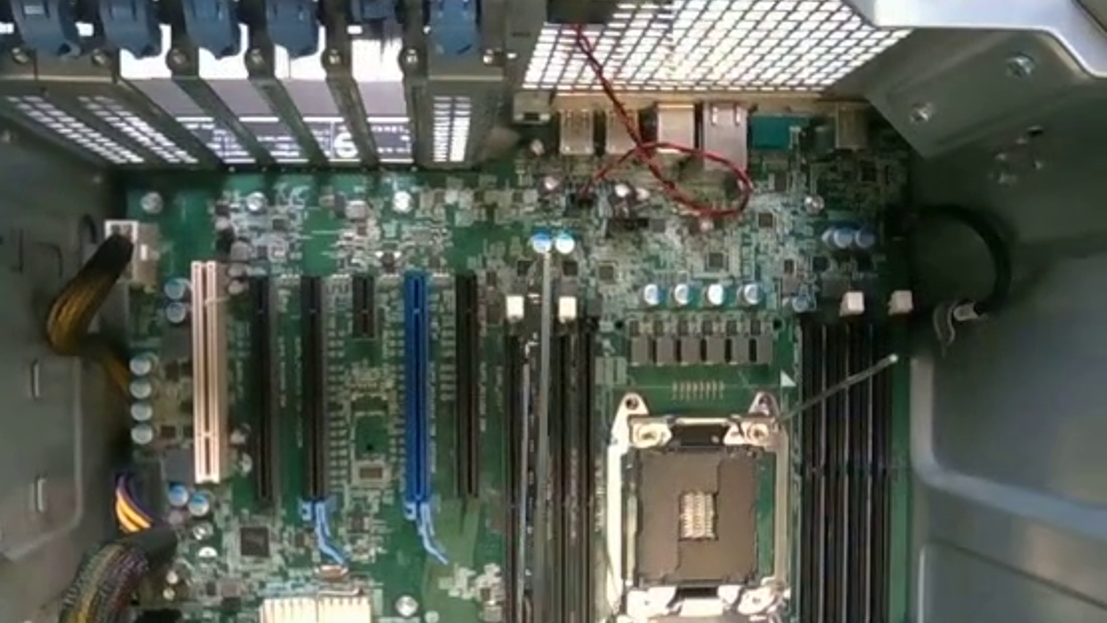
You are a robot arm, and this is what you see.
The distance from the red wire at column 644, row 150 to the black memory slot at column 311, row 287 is 5.5 inches.
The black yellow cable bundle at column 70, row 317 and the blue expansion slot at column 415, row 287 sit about 4.9 inches from each other.
